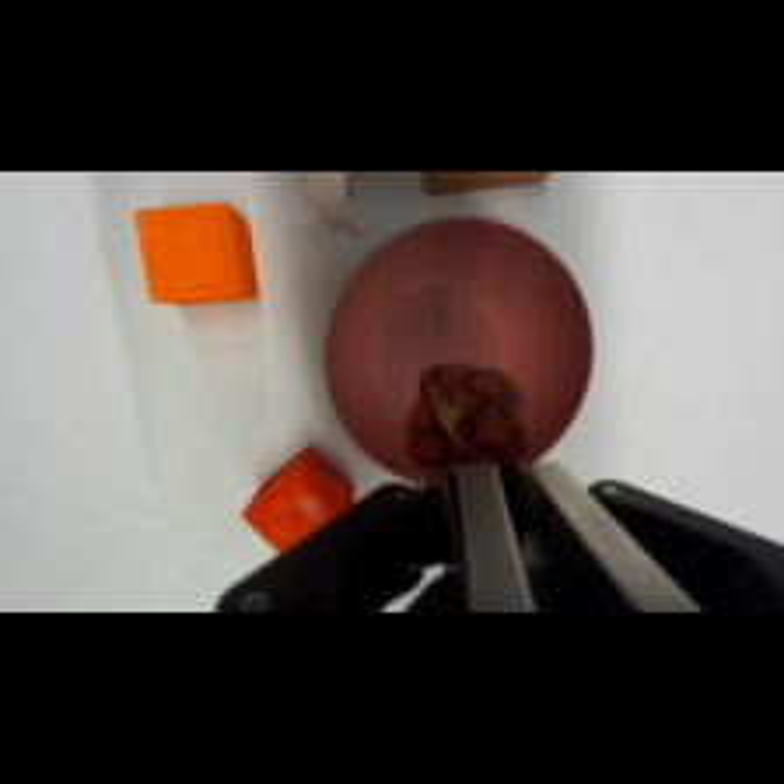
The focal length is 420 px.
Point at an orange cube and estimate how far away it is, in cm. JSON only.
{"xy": [201, 253], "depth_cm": 26.2}
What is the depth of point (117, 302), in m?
0.31
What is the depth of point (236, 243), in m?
0.27
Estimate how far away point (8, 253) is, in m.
0.30
